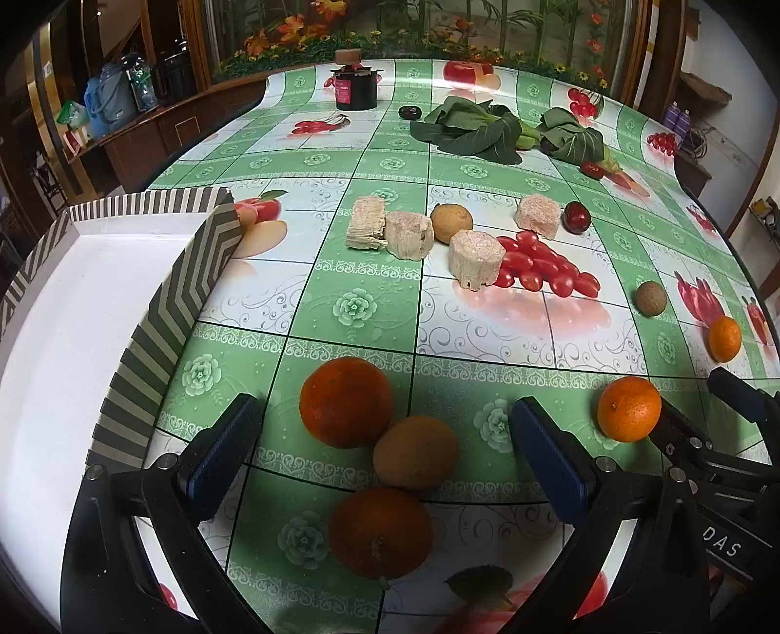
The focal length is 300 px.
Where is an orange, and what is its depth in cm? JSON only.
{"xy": [629, 404], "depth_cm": 8.9}
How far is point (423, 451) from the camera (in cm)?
8.5
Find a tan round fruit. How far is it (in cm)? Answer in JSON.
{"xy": [415, 454], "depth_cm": 8.5}
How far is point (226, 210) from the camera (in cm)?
14.7
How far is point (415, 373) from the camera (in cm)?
12.4
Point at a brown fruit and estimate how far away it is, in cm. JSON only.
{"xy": [347, 395], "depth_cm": 9.2}
